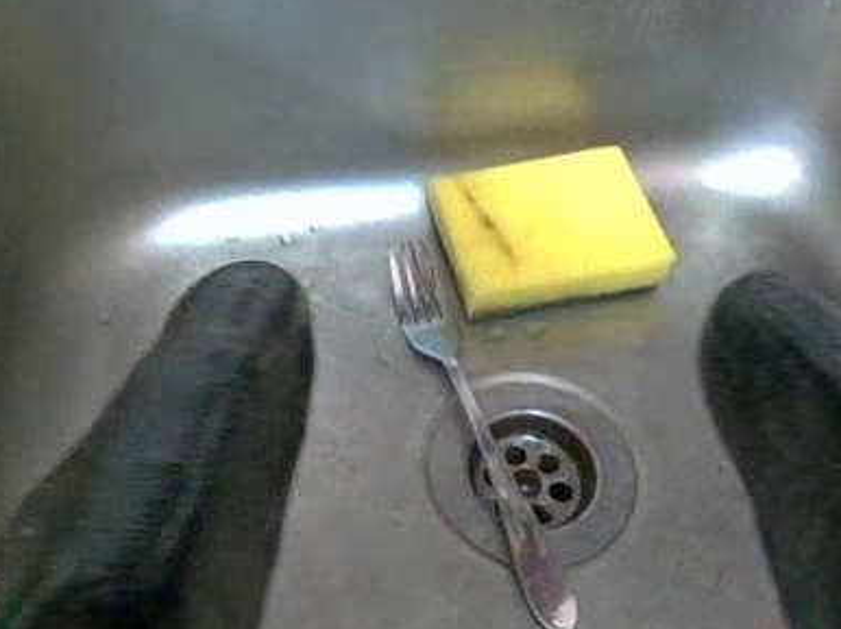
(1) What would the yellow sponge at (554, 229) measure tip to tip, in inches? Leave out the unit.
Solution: 3.7
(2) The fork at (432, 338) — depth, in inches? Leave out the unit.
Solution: 14.5
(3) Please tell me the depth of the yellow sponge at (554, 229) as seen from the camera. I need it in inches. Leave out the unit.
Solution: 15.0
